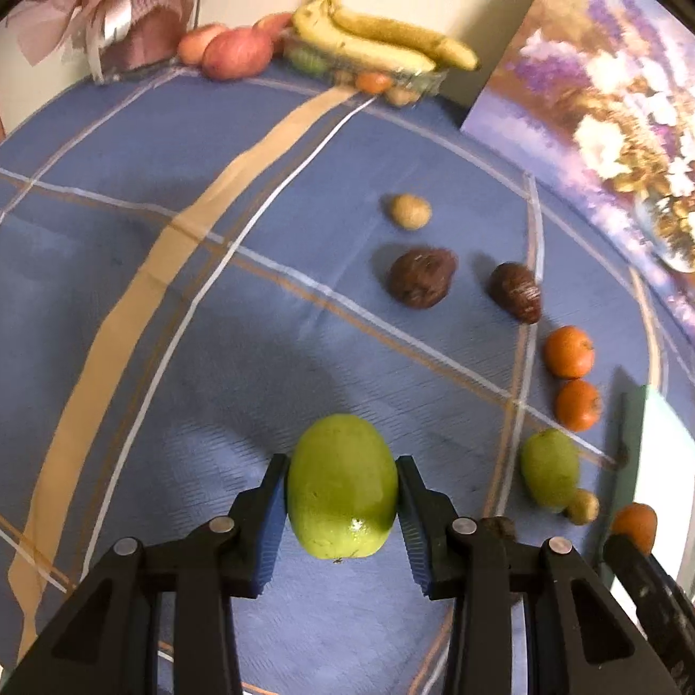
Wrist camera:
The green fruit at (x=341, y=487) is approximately 36 mm in width.
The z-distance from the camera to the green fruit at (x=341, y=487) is 95 mm.
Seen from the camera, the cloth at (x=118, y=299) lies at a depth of 145 mm.
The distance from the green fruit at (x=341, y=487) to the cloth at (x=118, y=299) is 150 mm.
